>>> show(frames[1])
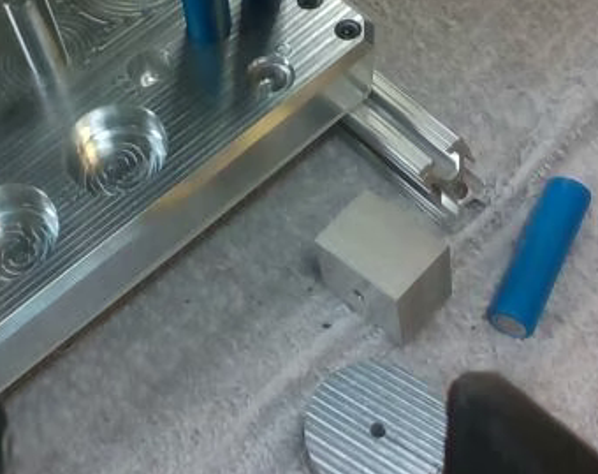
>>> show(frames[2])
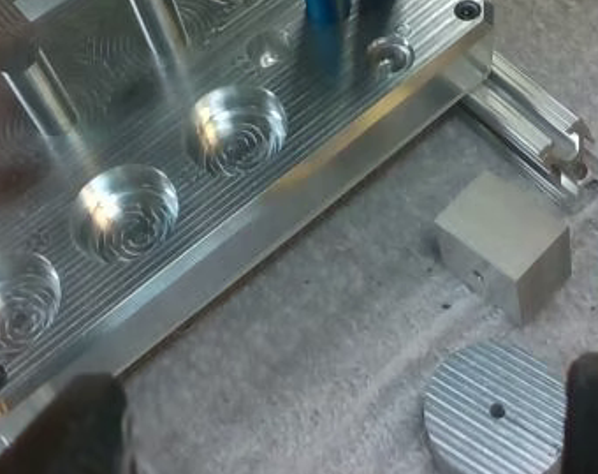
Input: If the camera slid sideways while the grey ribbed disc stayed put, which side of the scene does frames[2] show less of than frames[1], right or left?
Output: right
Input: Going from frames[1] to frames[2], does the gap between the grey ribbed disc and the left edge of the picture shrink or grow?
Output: grow
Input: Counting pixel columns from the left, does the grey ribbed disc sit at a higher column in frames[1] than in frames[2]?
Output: no
